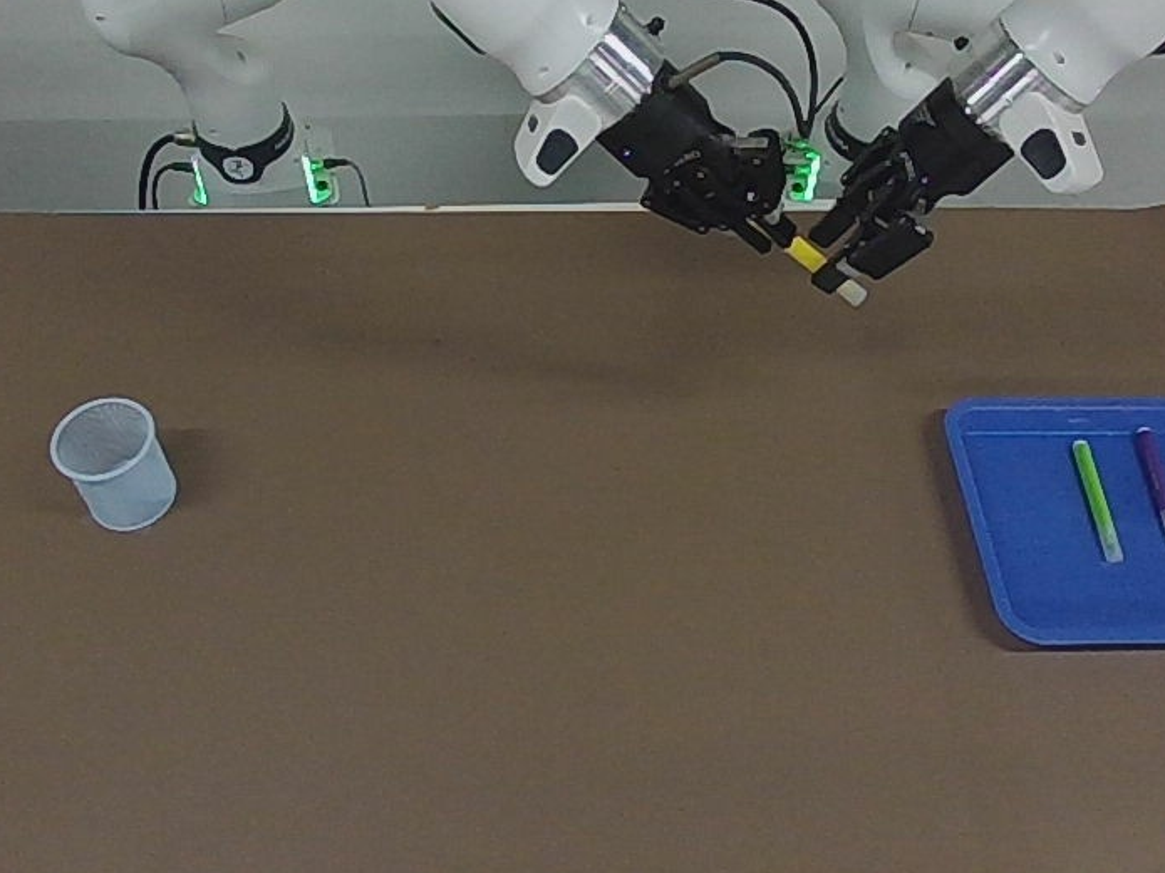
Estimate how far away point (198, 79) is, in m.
1.18
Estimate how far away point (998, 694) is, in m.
0.90
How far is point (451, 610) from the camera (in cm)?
94.3
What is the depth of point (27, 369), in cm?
109.1
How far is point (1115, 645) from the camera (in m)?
0.92
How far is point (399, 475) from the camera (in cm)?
102.5
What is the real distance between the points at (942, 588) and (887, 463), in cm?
14.2
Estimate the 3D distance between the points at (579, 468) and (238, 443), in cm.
34.6
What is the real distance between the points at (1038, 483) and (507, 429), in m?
0.54
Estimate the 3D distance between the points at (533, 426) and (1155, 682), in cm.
61.9
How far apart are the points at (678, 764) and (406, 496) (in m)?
0.36
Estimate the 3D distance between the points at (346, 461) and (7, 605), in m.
0.33
